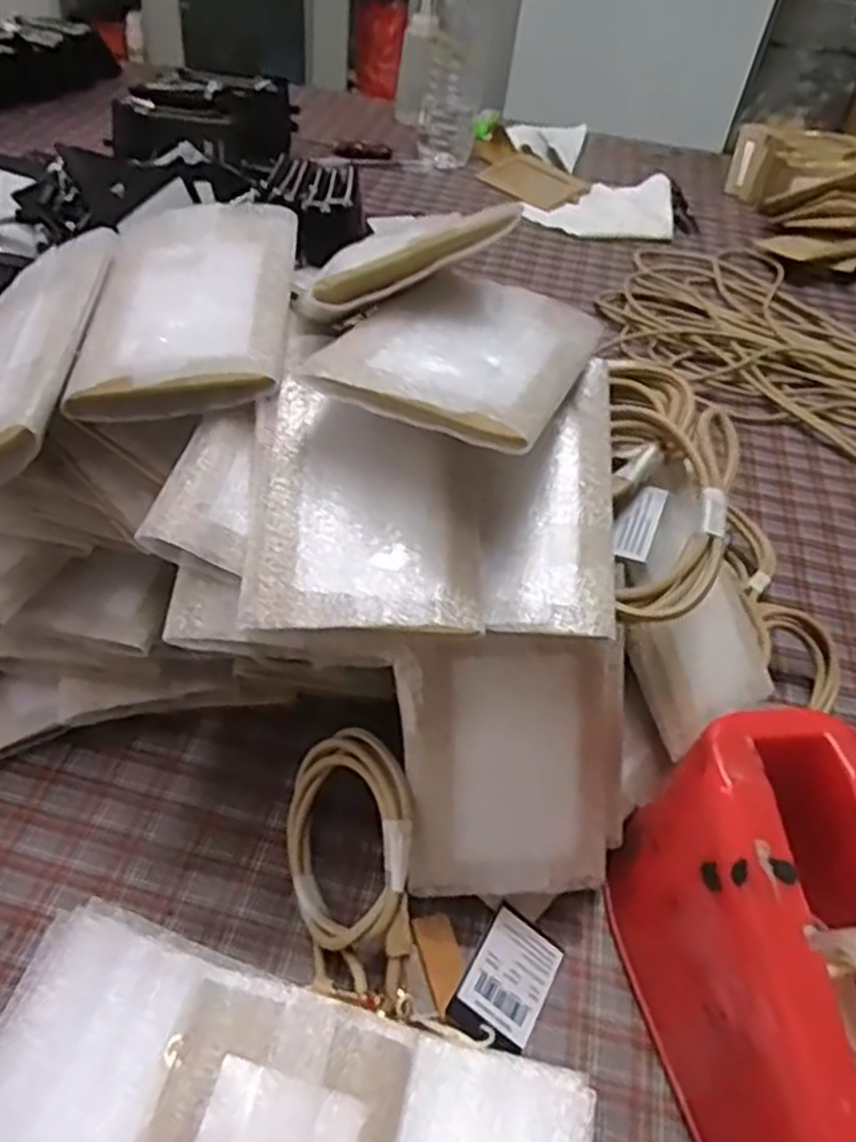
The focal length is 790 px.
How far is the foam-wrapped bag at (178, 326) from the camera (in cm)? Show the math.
Endpoints: (72, 366), (283, 366)
Actual span ~ 8.1 cm
Span in the image = 283 - 72 = 211 px
Distance = focal length * actual span / span in the image = 790 * 8.1 / 211 = 30.3 cm
